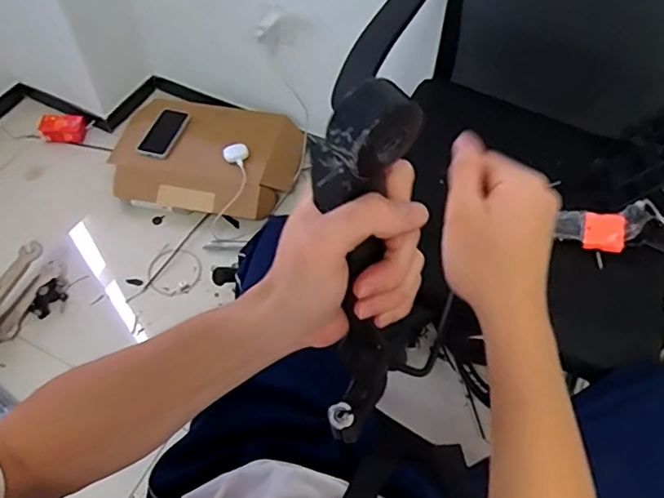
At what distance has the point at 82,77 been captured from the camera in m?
1.55

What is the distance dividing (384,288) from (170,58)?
1431mm

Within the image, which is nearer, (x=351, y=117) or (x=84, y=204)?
(x=351, y=117)

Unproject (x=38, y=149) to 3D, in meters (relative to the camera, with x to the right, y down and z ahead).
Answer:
(-0.762, -0.258, 1.450)

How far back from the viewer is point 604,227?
0.77 meters

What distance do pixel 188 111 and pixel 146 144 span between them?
18.4 centimetres

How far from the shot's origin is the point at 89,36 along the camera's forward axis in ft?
4.66

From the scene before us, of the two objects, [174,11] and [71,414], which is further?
[174,11]

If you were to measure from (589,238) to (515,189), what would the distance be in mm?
488

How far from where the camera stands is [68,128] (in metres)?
1.44

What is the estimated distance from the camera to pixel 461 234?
341mm

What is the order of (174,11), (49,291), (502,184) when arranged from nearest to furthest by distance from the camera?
1. (502,184)
2. (49,291)
3. (174,11)

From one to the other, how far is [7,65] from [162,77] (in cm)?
37.8

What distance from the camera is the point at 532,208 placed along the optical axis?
0.34 m

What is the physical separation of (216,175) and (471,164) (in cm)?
104.2

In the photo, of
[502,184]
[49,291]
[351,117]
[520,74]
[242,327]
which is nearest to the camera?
[351,117]

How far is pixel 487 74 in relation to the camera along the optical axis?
1.01m

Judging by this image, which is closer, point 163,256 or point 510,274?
point 510,274

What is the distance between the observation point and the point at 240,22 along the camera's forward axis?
4.602 feet

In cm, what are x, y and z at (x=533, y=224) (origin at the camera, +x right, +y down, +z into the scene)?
(12.3, -1.5, 34.0)

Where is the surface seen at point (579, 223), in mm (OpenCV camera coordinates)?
(350, -36, 789)

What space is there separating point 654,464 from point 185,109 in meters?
1.28

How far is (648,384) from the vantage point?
60.5 cm
